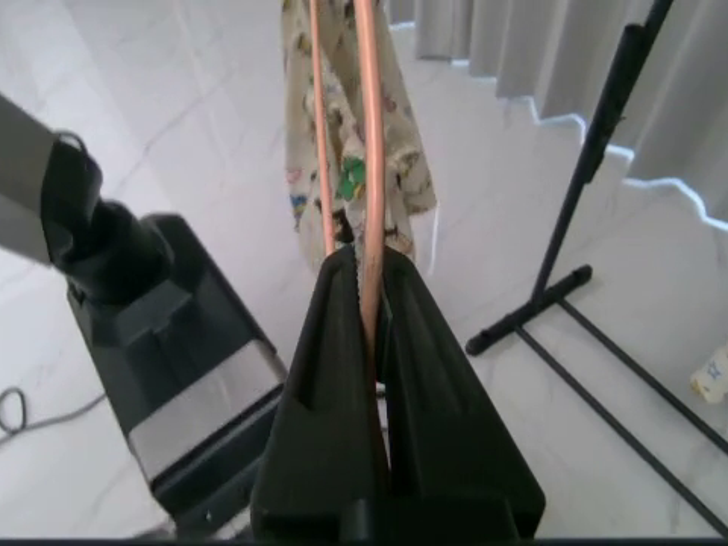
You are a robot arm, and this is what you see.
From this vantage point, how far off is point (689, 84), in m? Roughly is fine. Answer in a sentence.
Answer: From the viewpoint of this photo, point (689, 84) is 1.3 meters away.
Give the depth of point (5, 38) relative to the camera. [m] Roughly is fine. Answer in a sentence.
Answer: From the viewpoint of this photo, point (5, 38) is 2.3 meters away.
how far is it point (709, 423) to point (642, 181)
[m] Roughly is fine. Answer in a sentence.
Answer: From point (709, 423) to point (642, 181) it is 0.7 meters.
